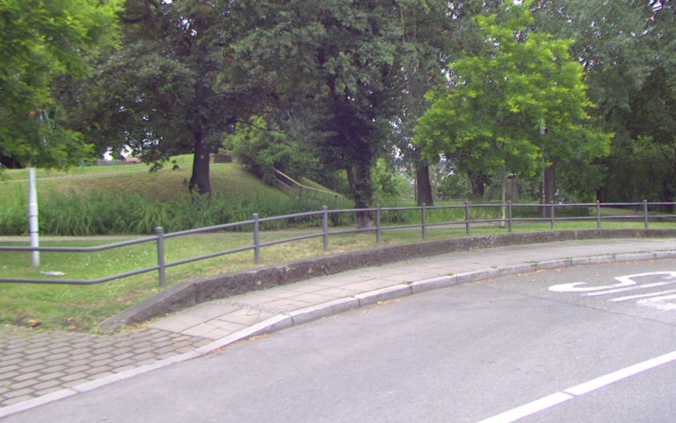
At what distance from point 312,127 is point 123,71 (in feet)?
32.5

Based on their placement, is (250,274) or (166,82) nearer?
(250,274)

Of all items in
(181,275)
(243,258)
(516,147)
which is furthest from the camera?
(516,147)

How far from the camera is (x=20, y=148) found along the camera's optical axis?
10.5 metres

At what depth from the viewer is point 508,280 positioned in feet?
32.6

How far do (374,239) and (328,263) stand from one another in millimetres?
2587

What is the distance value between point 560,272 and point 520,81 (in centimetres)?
931

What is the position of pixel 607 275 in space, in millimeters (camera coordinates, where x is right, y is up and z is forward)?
(4465, -1014, 10767)

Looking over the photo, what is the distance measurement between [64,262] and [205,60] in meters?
12.3

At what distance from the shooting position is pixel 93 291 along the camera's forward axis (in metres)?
7.13

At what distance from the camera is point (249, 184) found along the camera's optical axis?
3242 centimetres

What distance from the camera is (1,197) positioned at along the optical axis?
56.8 ft

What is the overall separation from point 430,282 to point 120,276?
4.34 m

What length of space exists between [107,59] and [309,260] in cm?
1155

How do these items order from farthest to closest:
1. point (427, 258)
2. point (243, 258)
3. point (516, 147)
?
point (516, 147), point (427, 258), point (243, 258)

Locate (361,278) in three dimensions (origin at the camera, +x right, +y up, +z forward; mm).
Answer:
(306, -915, 8842)

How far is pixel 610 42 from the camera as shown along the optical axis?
25946mm

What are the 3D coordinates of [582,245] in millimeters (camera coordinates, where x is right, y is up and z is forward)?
(5249, -702, 13914)

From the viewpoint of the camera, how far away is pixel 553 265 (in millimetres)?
11662

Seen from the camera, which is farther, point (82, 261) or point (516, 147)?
point (516, 147)

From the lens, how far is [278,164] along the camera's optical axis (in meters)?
35.8

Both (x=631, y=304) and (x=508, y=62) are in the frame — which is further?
(x=508, y=62)

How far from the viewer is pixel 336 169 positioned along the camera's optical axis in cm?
1372
